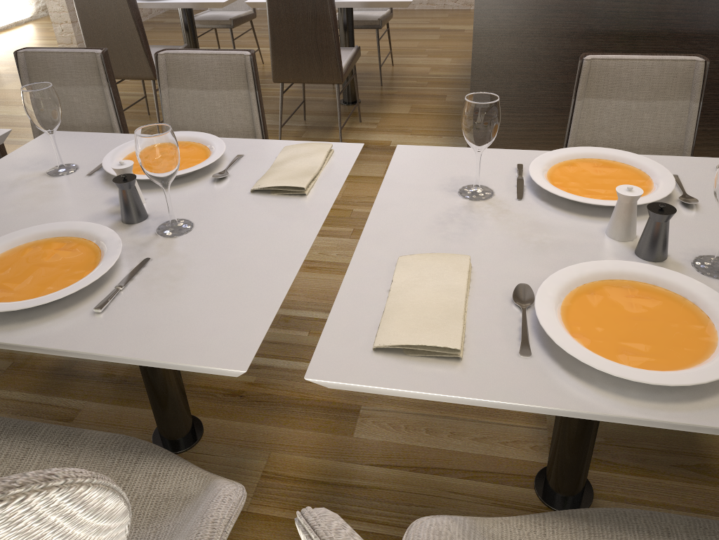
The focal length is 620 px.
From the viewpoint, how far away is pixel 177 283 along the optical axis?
1.19 meters

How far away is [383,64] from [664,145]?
3.56 metres

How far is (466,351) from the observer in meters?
0.99

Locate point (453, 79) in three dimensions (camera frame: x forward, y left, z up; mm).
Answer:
(4763, -718, 1254)

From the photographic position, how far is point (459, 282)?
1120 millimetres

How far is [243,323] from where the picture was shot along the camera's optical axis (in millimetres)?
1076

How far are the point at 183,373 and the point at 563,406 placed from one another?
1504mm

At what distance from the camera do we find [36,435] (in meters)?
1.20

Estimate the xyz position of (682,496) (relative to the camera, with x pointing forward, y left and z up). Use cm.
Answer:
(161, -84, -65)

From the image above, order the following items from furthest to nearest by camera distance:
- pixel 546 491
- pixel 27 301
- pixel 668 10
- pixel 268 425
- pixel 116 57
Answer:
pixel 116 57 > pixel 668 10 > pixel 268 425 > pixel 546 491 > pixel 27 301

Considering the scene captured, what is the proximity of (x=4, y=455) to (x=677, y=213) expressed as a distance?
56.7 inches

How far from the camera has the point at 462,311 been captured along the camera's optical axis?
1052 millimetres

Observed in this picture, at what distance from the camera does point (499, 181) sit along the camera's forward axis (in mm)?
1505

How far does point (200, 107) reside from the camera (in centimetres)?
220

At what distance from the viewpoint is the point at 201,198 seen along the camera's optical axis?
4.90 feet

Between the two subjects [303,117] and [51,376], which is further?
[303,117]

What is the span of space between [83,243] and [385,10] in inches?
159

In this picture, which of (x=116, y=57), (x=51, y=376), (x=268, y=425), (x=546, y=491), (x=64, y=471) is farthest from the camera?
(x=116, y=57)

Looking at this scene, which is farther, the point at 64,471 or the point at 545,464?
the point at 545,464

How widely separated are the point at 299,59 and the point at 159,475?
271 centimetres

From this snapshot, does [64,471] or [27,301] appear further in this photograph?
[27,301]

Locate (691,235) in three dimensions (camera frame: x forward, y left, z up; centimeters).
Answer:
(126, -67, 2)

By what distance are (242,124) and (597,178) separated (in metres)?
1.26
